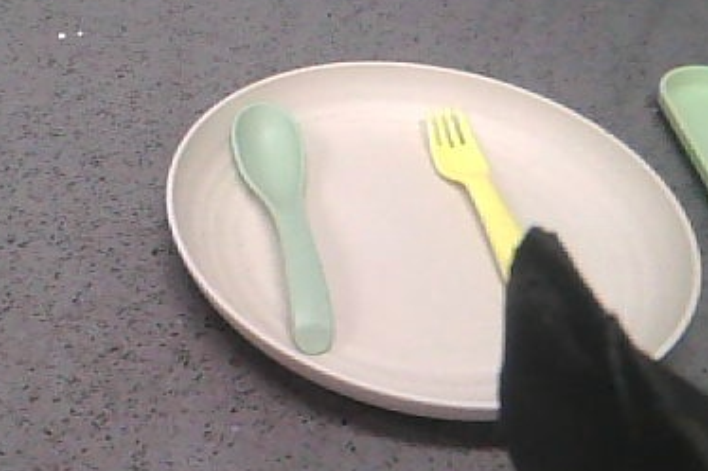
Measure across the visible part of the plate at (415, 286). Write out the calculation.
Real size ≈ 21.8 cm
Edge pixels: (170, 176), (693, 306)
Size in pixels = √((693 − 170)² + (306 − 176)²) = 539 px
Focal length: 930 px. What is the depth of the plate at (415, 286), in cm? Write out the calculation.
Depth = focal length × real size / size in pixels = 930 × 21.8 / 539 = 37.6 cm
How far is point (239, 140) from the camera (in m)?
0.459
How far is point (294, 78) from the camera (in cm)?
48.5
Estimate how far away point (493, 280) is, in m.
0.407
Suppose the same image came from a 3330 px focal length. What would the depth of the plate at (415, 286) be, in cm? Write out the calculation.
Depth = focal length × real size / size in pixels = 3330 × 21.8 / 539 = 134.7 cm
